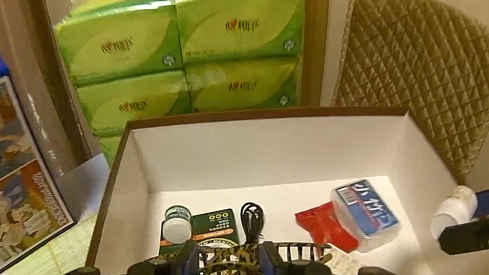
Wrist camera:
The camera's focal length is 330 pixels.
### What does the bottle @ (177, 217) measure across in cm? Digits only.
3

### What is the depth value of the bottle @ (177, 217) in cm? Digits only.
36

